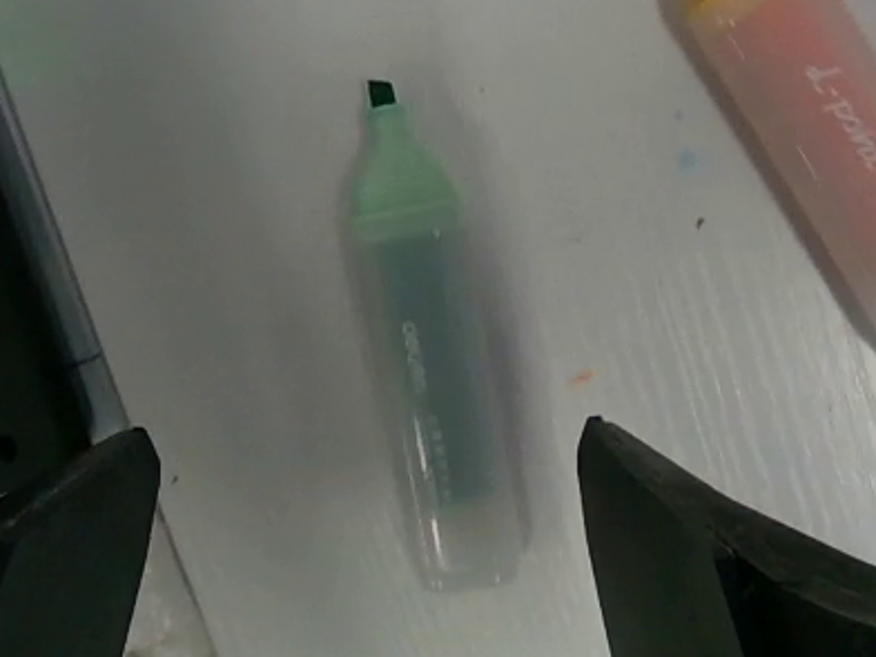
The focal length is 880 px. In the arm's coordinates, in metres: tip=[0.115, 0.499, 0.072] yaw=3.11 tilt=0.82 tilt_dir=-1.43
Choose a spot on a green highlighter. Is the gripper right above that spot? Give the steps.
Green highlighter: at (409, 234)
Spot straight below the gripper: (407, 406)
Offset right in the picture ≈ 0.002 m
Offset up in the picture ≈ 0.036 m
Picture right, in the arm's axes = (cos(yaw), sin(yaw)) = (cos(3.11), sin(3.11)) = (-1.000, 0.032)
Picture up, in the arm's axes = (-sin(yaw), cos(yaw)) = (-0.032, -1.000)
Move = offset right · picture right + offset up · picture up = 0.002 · (-1.000, 0.032) + 0.036 · (-0.032, -1.000) = (-0.003, -0.036) m
New position = tip + move = (0.115, 0.499) + (-0.003, -0.036) = (0.112, 0.463) m
Distance to move = √((-0.003)² + (-0.036)²) = 0.036 m
Lined up (within 0.02 m)? 0.036 ≥ 0.02, so no
